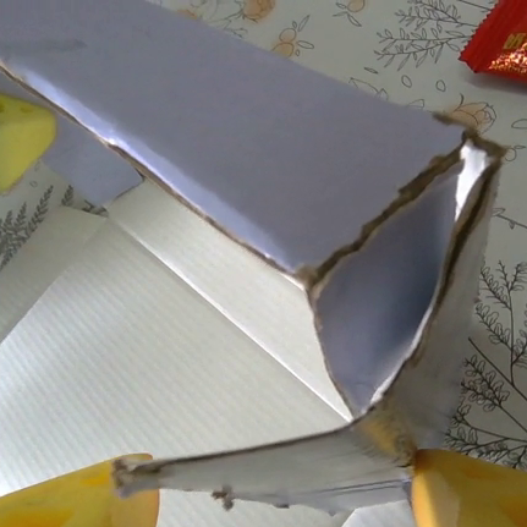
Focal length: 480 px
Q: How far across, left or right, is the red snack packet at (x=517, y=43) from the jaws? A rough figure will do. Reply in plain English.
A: The lateral shift required before the jaws line up with the red snack packet at (x=517, y=43) is 9 cm right.
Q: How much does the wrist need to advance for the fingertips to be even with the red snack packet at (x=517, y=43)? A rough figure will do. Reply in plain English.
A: Counting only the direction the gripper points, the red snack packet at (x=517, y=43) is ahead of the jaw tips by 14 cm.
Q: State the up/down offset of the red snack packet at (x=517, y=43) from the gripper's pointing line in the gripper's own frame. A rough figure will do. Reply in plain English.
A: The gripper's vertical error to the red snack packet at (x=517, y=43), expressed in its own frame, is 8 cm up.
